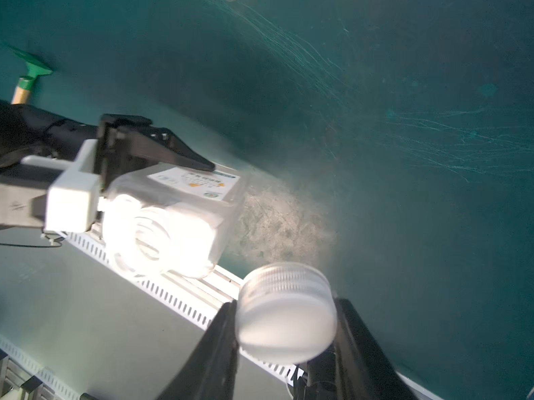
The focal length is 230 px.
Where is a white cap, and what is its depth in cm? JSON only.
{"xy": [287, 317], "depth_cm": 7.8}
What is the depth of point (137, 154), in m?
0.21
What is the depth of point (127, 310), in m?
0.48
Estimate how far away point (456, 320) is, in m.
0.33
